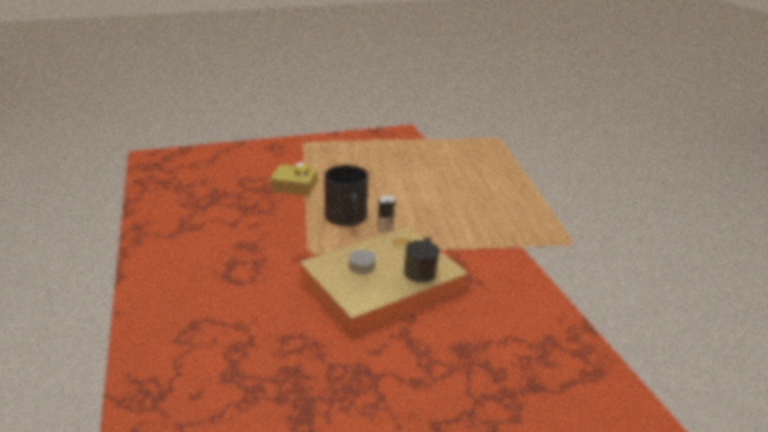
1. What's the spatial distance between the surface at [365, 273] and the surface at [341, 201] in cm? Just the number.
18
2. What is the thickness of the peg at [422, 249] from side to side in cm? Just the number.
4
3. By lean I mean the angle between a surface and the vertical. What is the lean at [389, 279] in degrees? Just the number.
90
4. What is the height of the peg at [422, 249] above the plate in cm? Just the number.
4
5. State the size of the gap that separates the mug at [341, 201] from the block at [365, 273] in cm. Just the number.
6
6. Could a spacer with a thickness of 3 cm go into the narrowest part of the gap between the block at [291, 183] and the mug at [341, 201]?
yes
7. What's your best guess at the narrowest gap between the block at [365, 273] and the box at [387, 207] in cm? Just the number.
4
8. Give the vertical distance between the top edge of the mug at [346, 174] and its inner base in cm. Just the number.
7
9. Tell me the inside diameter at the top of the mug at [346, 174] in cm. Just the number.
7
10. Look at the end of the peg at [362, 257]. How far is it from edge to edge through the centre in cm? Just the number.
4
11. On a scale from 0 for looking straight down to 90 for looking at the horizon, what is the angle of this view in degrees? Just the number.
59
